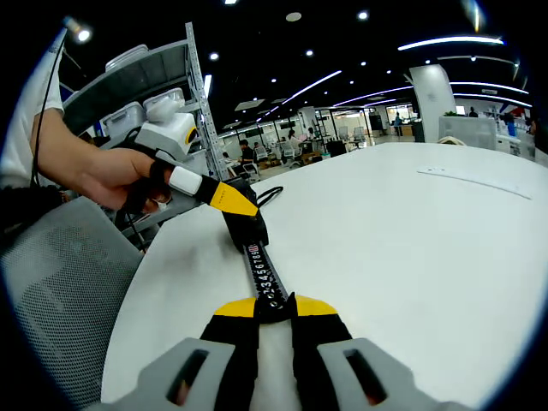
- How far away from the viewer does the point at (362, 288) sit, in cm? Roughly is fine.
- 12 centimeters.
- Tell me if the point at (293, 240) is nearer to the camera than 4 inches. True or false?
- False.
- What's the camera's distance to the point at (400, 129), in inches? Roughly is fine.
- 174 inches.
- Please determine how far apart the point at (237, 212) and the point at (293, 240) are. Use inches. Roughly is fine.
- 3 inches.
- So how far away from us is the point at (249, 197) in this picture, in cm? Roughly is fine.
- 21 centimeters.
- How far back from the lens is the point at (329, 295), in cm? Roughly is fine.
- 12 centimeters.
